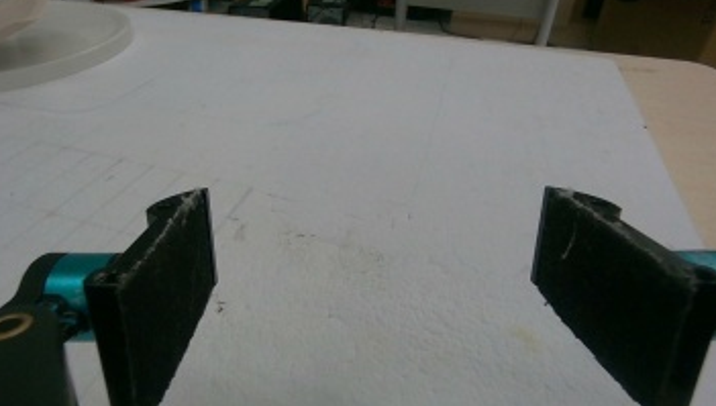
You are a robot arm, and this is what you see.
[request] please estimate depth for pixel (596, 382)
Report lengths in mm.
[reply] 140
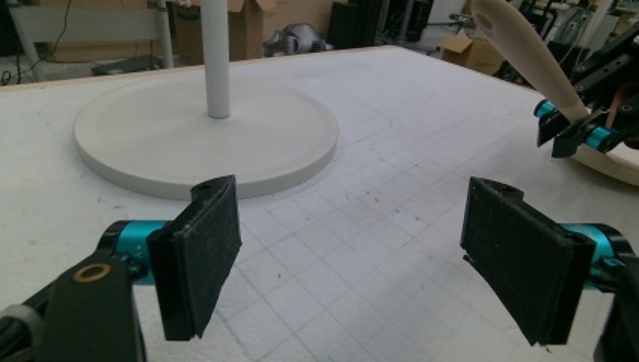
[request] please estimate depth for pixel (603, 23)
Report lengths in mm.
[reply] 2705
